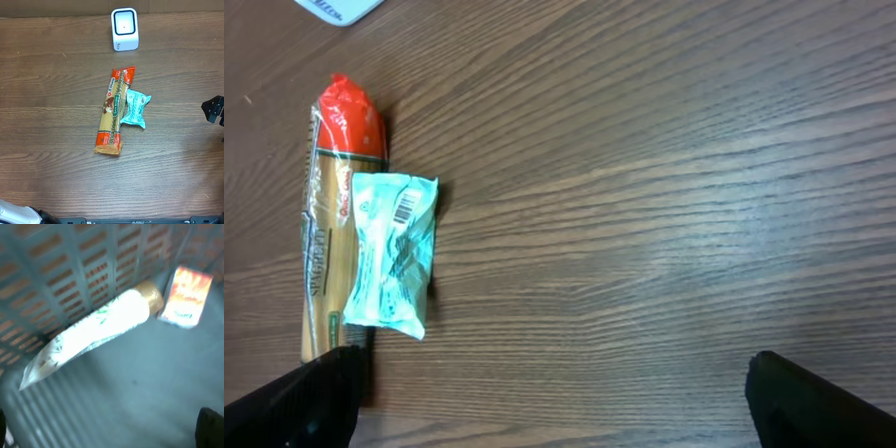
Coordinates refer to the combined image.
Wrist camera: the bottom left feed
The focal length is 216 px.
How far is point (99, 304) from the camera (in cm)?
28.7
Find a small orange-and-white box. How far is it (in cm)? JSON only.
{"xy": [186, 295], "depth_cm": 29.6}
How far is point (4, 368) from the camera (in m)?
0.295
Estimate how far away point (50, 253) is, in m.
0.152
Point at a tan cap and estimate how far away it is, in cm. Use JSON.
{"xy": [151, 297], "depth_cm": 28.6}
